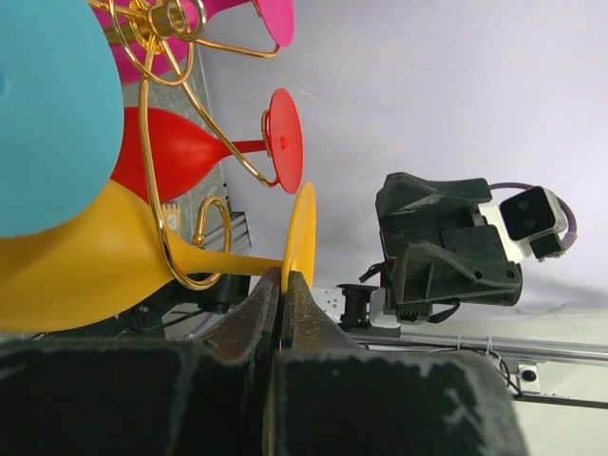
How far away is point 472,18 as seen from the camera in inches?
25.51

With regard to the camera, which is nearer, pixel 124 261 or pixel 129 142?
pixel 124 261

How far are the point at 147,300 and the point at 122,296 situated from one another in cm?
46.4

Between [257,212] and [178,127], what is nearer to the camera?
[178,127]

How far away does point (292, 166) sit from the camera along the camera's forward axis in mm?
279

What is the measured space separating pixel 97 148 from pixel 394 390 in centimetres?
11.1

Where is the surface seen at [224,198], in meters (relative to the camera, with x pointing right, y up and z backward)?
(-0.177, 0.073, -0.842)

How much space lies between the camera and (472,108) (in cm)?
70.1

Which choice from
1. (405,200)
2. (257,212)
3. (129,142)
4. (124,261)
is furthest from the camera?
(257,212)

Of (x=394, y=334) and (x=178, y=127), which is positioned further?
(x=394, y=334)

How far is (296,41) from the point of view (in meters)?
0.73

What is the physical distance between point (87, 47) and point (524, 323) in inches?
37.88

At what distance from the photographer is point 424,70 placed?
0.69 metres

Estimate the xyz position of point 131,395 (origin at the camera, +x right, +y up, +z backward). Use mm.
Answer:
(-16, -15, -34)

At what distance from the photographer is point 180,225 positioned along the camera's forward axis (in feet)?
2.23

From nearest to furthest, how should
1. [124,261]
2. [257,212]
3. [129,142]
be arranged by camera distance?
1. [124,261]
2. [129,142]
3. [257,212]

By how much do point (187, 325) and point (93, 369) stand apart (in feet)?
2.27

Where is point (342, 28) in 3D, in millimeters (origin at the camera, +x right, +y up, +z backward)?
(75, 386, -703)

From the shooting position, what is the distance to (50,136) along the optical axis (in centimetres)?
9.7

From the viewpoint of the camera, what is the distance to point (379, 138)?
0.76 metres

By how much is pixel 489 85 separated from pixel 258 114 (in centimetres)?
45.8

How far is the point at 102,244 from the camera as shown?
139 mm

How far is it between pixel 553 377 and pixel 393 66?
0.79 meters
